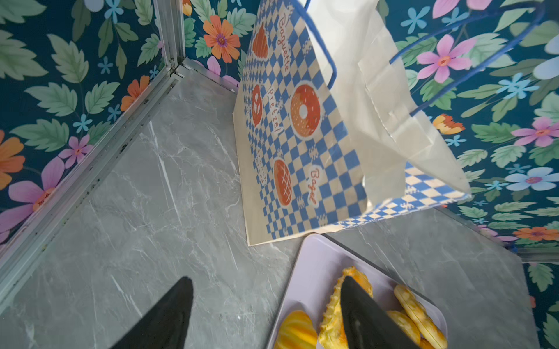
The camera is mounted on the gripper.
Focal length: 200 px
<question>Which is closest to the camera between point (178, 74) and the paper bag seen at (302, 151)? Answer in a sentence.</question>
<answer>The nearer to the camera, of point (178, 74) and the paper bag seen at (302, 151), is the paper bag seen at (302, 151).</answer>
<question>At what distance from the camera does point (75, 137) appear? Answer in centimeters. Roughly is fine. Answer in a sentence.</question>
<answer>The camera is separated from point (75, 137) by 34 cm.</answer>
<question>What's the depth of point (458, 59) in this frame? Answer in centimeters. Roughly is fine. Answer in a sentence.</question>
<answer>In this image, the depth of point (458, 59) is roughly 33 cm.</answer>
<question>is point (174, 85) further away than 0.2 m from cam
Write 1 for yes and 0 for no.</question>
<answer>1</answer>
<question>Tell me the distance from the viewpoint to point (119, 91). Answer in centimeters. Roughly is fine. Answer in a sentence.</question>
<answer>Relative to the camera, point (119, 91) sits at a depth of 39 cm.</answer>
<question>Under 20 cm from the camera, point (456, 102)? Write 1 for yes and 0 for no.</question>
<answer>0</answer>
